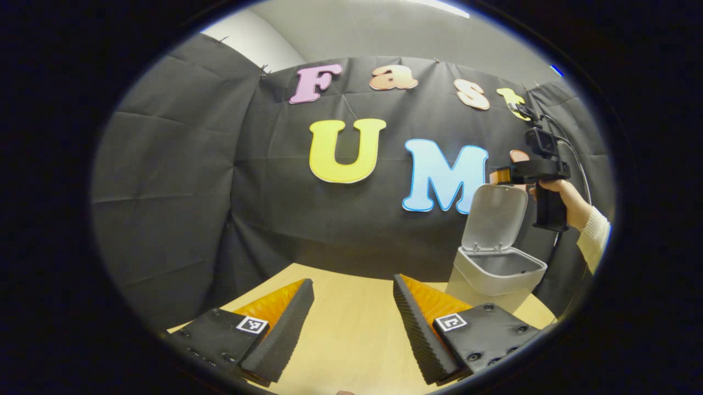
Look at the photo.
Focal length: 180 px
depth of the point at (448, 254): 69.5 cm
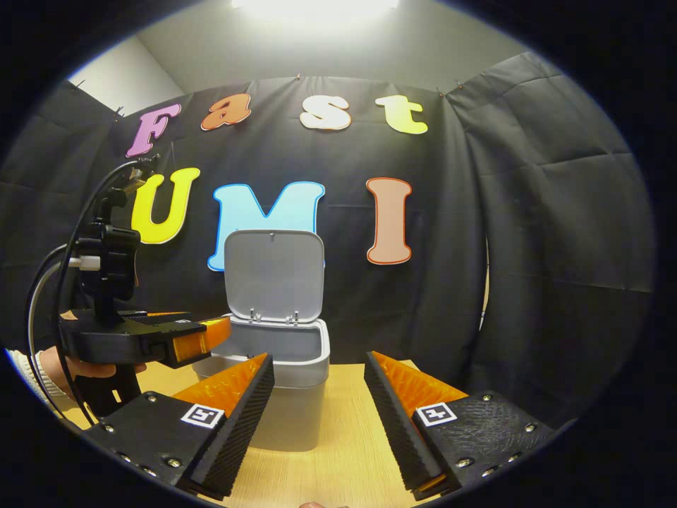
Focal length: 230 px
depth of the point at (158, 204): 57.6 cm
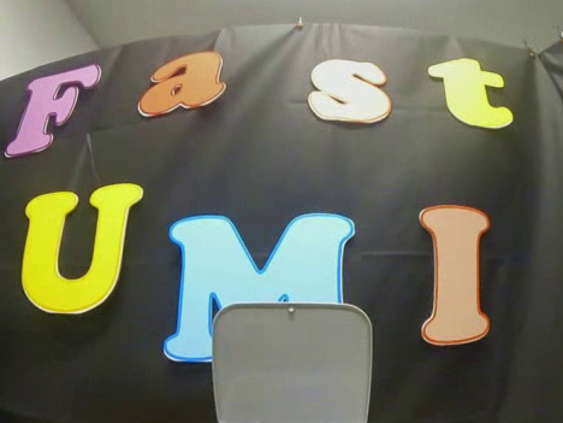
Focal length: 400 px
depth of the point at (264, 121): 81.4 cm
